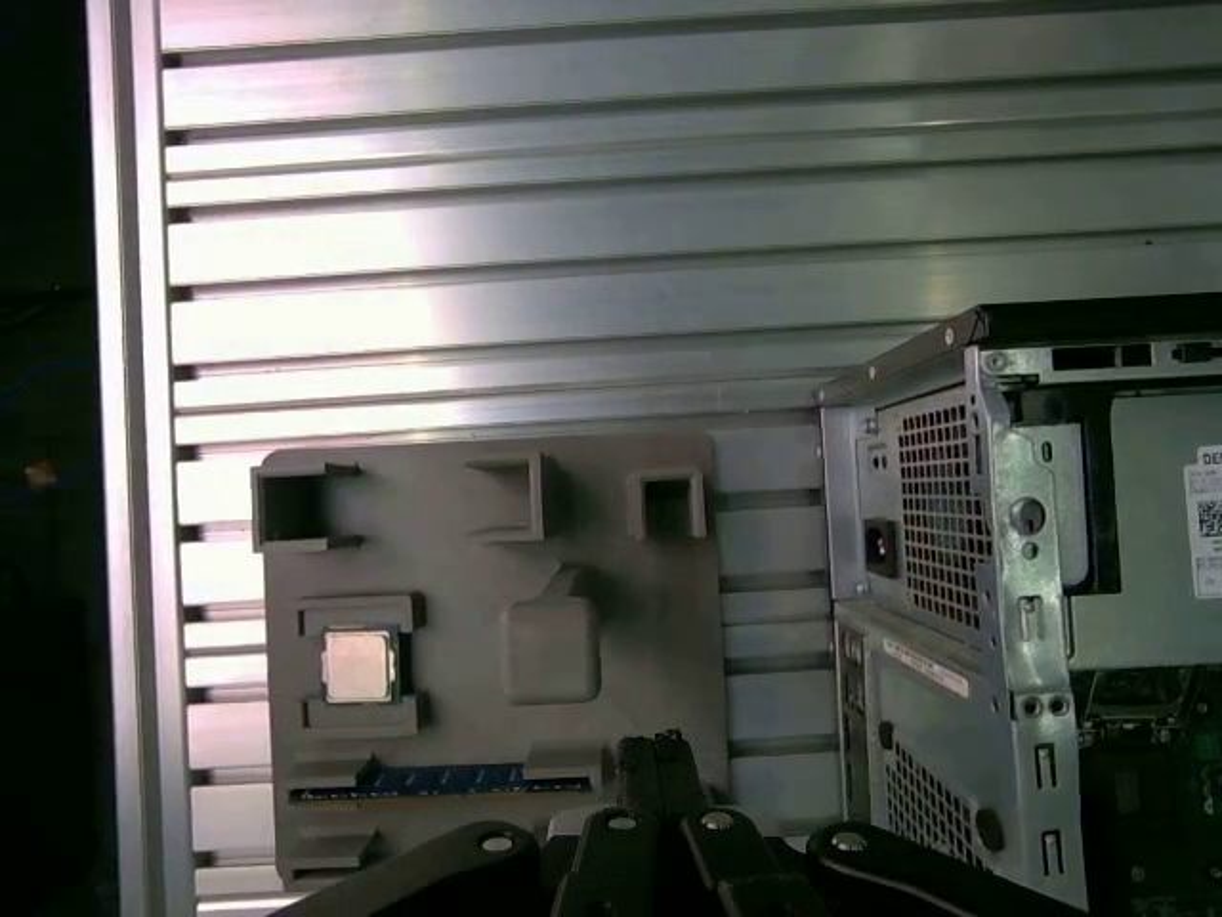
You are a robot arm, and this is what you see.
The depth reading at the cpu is 14 in.
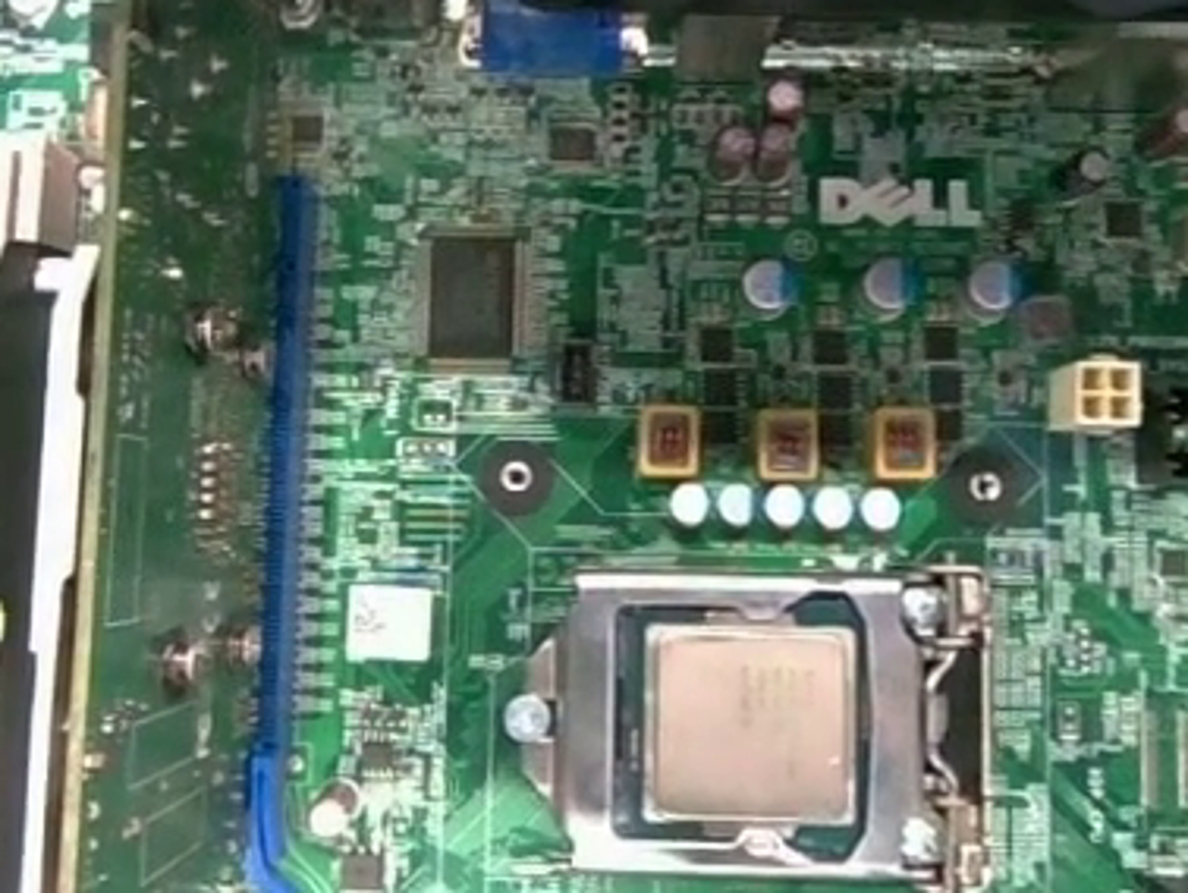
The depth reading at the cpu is 7 in.
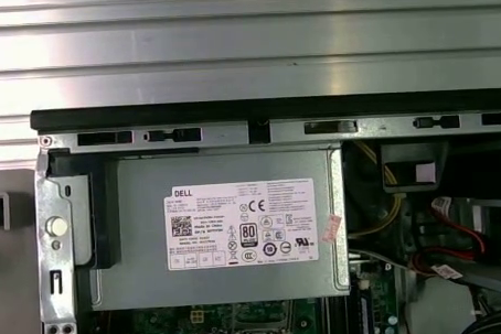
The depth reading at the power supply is 9 in.
